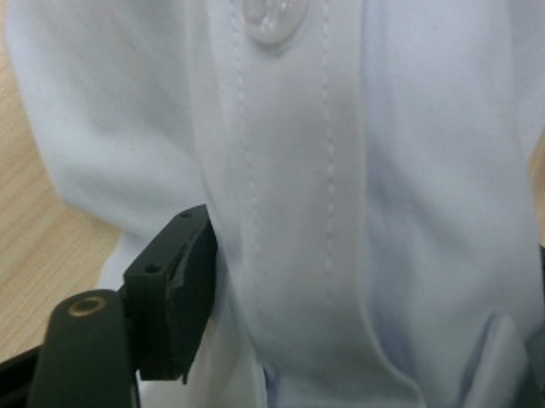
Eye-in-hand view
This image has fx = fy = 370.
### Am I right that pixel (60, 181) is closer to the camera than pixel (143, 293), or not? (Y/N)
N

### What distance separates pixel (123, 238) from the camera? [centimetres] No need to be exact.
12 cm

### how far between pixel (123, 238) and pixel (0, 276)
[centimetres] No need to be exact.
5 cm

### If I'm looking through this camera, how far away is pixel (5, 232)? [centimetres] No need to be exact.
13 cm

